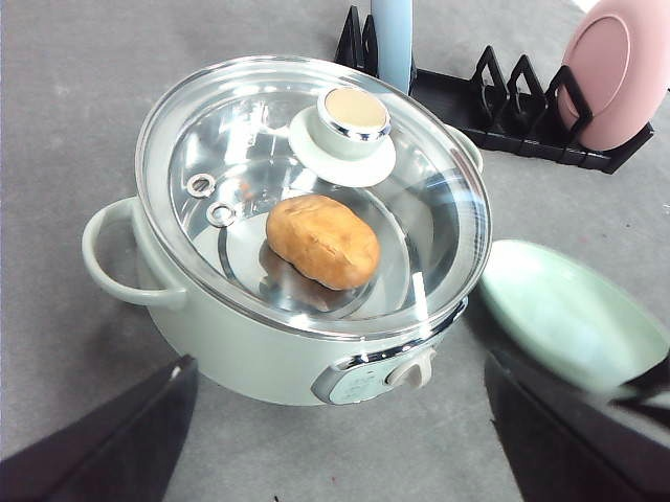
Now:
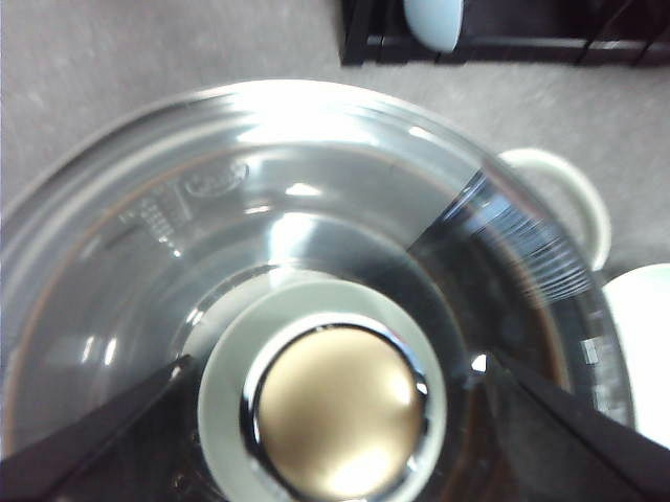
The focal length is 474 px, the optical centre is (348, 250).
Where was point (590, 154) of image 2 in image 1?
[490, 192]
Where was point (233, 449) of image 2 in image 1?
[307, 138]
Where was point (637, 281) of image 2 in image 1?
[519, 255]
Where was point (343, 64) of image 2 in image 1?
hidden
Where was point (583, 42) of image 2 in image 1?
[484, 132]
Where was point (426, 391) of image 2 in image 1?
[392, 116]
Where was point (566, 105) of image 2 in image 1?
hidden
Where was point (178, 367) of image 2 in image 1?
on the gripper
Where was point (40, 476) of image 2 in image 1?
on the gripper
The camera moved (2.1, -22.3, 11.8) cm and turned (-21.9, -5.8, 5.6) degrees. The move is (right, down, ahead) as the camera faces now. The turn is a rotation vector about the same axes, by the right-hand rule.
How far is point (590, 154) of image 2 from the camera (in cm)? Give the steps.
In image 1: (490, 192)
Lens distortion: small
Corrected for the turn = (490, 192) rotated by (21.9, 5.8, -5.6) degrees = (552, -38)
Shift in y = -38 - 154 = -192 px
Pixels from centre = -38 - 250 = -288 px
Depth = (focal length · move down - pixels from centre · move ahead) / shift = (474 · (-22.3) - (-288) · 11.8) / (-192) = (-10570.2 - (-3398.4)) / (-192) = -7171.8 / (-192) = 37.4 cm
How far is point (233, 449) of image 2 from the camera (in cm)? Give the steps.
In image 1: (307, 138)
Lens distortion: small
Corrected for the turn = (307, 138) rotated by (21.9, 5.8, -5.6) degrees = (330, -79)
Shift in y = -79 - 449 = -528 px
Pixels from centre = -79 - 250 = -329 px
Depth = (focal length · move down - pixels from centre · move ahead) / shift = (474 · (-22.3) - (-329) · 11.8) / (-528) = (-10570.2 - (-3882.2)) / (-528) = -6688 / (-528) = 12.7 cm
